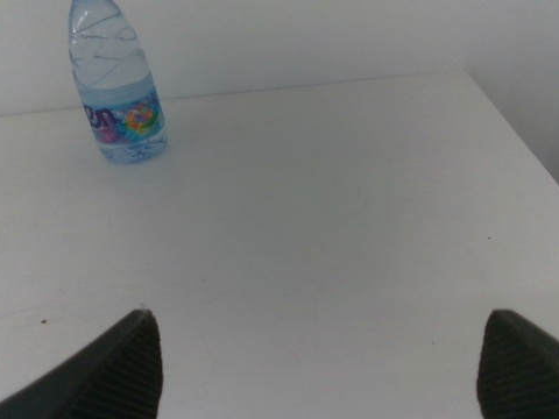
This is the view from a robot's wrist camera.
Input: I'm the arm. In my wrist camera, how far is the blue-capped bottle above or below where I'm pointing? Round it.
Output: 3 cm up
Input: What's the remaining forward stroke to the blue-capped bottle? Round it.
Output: 36 cm
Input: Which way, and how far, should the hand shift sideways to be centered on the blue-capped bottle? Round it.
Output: 16 cm to the left
